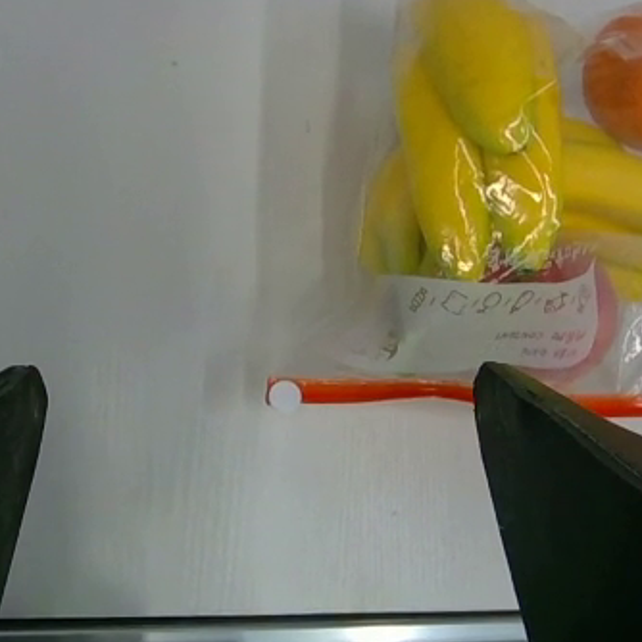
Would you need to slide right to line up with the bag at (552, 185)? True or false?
true
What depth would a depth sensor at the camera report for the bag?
Roughly 32.7 centimeters.
